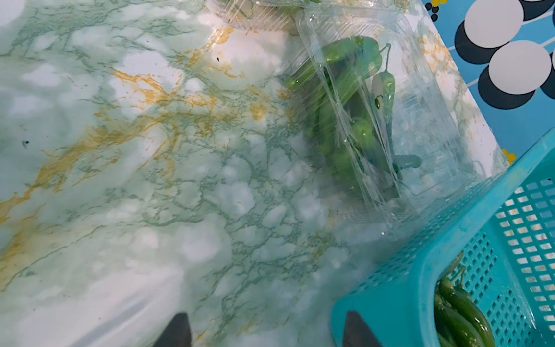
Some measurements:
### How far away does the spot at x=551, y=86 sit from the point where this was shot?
about 0.507m

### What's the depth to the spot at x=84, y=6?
about 0.202m

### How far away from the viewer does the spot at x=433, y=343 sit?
about 0.172m

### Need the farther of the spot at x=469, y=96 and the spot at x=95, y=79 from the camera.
the spot at x=469, y=96

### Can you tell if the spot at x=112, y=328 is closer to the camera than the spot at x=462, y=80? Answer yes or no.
yes

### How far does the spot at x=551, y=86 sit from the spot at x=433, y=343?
about 0.514m

